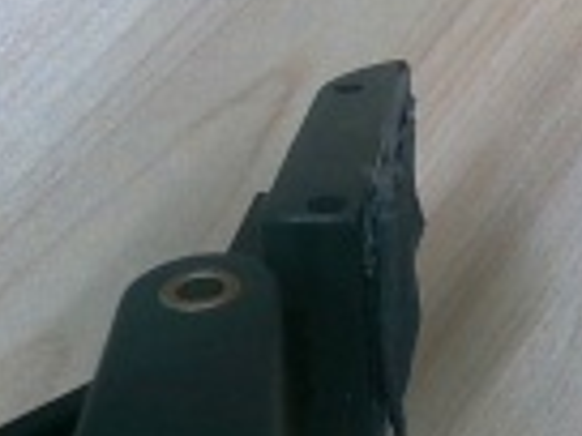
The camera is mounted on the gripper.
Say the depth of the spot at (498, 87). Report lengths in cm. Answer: 13.9 centimetres
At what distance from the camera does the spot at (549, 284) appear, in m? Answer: 0.135 metres
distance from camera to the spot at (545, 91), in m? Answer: 0.139 metres
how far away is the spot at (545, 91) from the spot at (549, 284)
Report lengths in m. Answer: 0.030 metres
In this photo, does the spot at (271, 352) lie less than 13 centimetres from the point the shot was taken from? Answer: yes
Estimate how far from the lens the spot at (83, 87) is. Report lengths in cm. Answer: 14.1 centimetres
